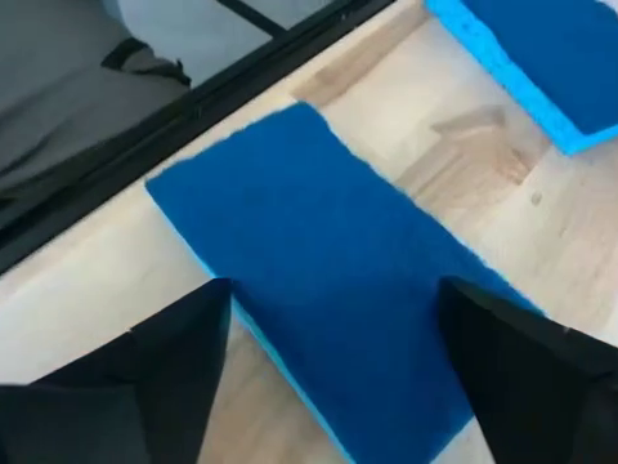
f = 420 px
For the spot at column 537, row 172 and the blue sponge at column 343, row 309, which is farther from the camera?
The spot at column 537, row 172
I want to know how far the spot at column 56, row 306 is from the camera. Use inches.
5 in
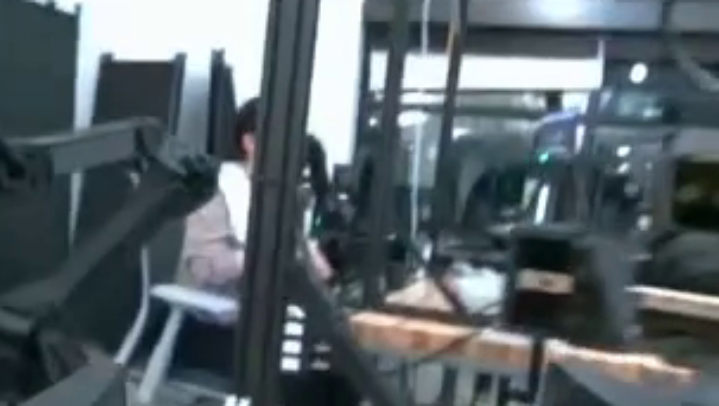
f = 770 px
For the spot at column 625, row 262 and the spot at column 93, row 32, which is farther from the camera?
The spot at column 93, row 32
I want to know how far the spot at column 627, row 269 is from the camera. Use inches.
16 in
